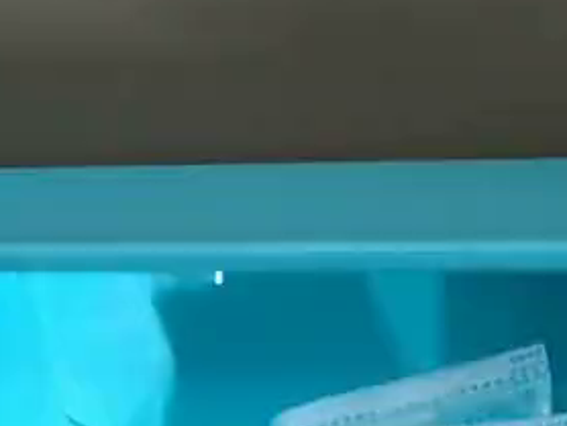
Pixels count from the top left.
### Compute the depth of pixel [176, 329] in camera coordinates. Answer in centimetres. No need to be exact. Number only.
21

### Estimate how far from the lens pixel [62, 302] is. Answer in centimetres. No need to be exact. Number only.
21

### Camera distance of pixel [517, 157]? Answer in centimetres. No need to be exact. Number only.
18

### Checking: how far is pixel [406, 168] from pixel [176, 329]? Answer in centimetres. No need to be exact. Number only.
8

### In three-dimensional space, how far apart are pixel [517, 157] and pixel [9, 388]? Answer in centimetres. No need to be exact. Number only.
15

